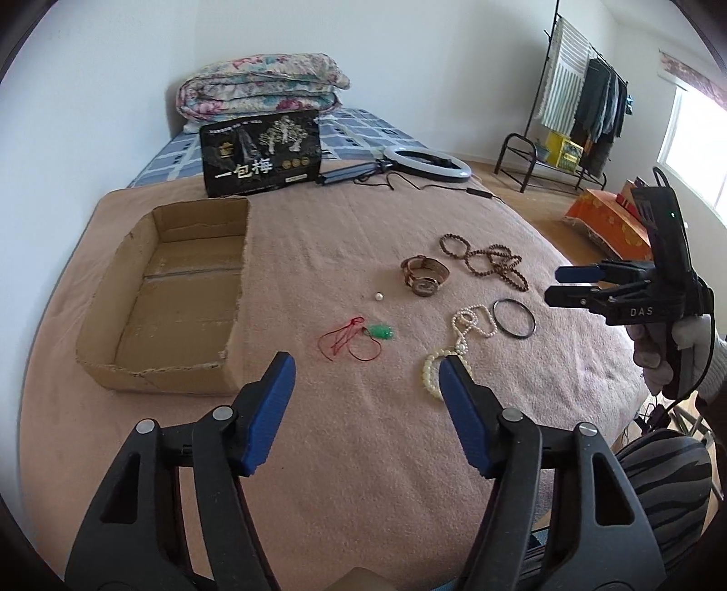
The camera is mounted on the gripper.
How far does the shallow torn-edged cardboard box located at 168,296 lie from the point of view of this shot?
It's 282 mm away.
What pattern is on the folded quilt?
A colourful floral print
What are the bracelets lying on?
They are lying on a soft, pinkish-beige cloth.
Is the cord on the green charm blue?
No, the cord on the green charm is red.
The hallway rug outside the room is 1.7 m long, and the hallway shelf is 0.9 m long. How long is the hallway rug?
1.7 m
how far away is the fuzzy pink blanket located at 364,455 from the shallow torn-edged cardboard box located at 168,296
Looks like 282 mm.
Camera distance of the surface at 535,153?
1518 mm from the camera.
